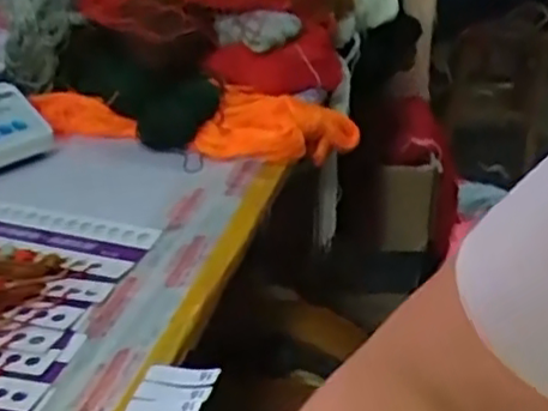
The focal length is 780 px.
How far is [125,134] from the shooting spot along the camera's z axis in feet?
2.719

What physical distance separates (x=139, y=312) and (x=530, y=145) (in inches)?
71.67

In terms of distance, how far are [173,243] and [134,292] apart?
74 millimetres

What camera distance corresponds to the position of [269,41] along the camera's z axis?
2.812 feet

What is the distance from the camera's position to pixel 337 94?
36.67 inches

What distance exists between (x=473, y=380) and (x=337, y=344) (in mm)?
640

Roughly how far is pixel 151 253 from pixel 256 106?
23.6 centimetres

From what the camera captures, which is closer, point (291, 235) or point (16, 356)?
point (16, 356)

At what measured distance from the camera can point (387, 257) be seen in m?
1.292

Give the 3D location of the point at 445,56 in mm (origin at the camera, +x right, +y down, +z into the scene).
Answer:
(432, -375, 1960)

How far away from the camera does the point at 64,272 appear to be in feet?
1.969

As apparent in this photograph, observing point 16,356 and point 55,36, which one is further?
point 55,36

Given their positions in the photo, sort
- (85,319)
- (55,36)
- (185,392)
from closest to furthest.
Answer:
(185,392) < (85,319) < (55,36)

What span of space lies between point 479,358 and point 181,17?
62.0cm

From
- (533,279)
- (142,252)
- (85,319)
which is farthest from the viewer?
(142,252)

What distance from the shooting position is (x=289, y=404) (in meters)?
0.901

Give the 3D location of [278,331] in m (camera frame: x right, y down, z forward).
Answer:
(0.006, 0.147, 0.908)

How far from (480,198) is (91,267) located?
1049mm

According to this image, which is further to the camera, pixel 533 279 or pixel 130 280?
pixel 130 280

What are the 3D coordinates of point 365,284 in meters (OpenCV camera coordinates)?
(0.152, 0.132, 1.292)

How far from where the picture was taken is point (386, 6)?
1087 millimetres

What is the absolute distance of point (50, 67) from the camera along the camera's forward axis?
35.38 inches

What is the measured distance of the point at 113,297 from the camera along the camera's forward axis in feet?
1.902
